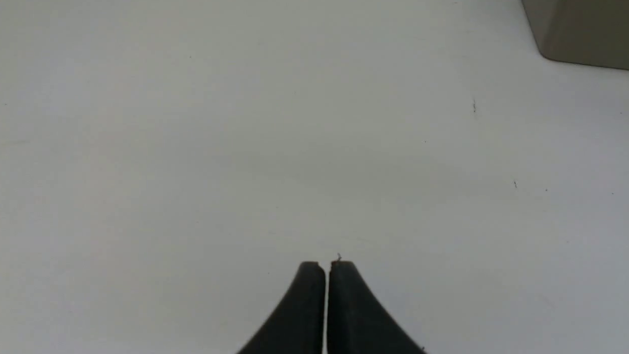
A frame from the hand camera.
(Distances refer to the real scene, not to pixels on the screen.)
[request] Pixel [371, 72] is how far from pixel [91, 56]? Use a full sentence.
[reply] The estimated distance from pixel [371, 72] to pixel [91, 56] is 19.6 cm.
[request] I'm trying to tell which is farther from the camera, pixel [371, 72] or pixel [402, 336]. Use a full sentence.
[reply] Between pixel [402, 336] and pixel [371, 72], the one that lies farther from the camera is pixel [371, 72].
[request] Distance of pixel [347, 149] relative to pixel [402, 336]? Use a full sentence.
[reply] The segment joining pixel [402, 336] and pixel [347, 149] has a length of 21.1 cm.
